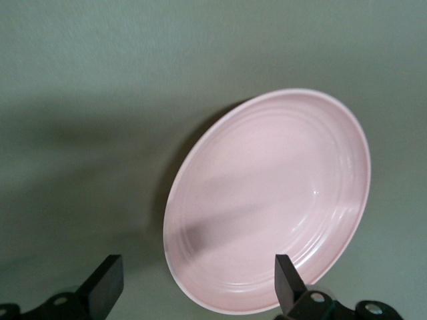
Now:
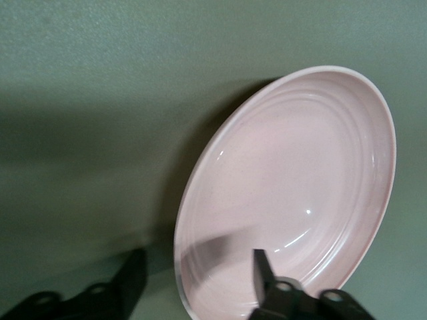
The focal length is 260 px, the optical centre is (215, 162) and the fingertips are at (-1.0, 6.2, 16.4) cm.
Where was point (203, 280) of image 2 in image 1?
[192, 258]
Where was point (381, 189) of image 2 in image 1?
[359, 186]
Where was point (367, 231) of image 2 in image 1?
[350, 222]
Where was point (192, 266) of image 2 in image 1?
[182, 245]
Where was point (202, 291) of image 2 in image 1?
[191, 267]
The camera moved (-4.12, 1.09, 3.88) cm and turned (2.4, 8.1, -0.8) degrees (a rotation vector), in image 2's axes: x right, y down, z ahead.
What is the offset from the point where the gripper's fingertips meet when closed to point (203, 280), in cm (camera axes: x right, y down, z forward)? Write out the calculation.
In image 1: (192, 258)
Lens distortion: small
Corrected for the turn = (192, 258) rotated by (-2.4, -8.1, 0.8) degrees = (152, 272)
Parallax in x = 152 - 203 = -51 px
Pixels from centre = 152 - 215 = -63 px
Depth = (focal length * move right - pixels from centre * move ahead) / parallax = (260 * (-4.12) - (-63) * 3.88) / (-51) = (-1071.2 - (-244.44)) / (-51) = -826.76 / (-51) = 16.2 cm
Right of the camera = (x - centre x) * depth / focal length = (203 - 215) * 16.2 / 260 = -0.7 cm
Down from the camera = (y - centre y) * depth / focal length = (280 - 162) * 16.2 / 260 = 7.4 cm
Offset = (right, down, depth) - fingertips = (-0.7, 7.4, 16.2) - (-1.0, 6.2, 16.4) = (0.3, 1.2, -0.2) cm
Between the fingers? maybe
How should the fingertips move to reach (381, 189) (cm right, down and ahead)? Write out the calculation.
In image 1: (359, 186)
Lens distortion: small
Corrected for the turn = (359, 186) rotated by (-2.4, -8.1, 0.8) degrees = (314, 197)
Parallax in x = 314 - 381 = -67 px
Pixels from centre = 314 - 215 = 99 px
Depth = (focal length * move right - pixels from centre * move ahead) / parallax = (260 * (-4.12) - 99 * 3.88) / (-67) = (-1071.2 - 384.12) / (-67) = -1455.32 / (-67) = 21.7 cm
Right of the camera ~ 14.1 cm
Down from the camera ~ 2.3 cm
Offset = (right, down, depth) - fingertips = (14.1, 2.3, 21.7) - (-1.0, 6.2, 16.4) = (15.1, -3.9, 5.3) cm
Between the fingers? no
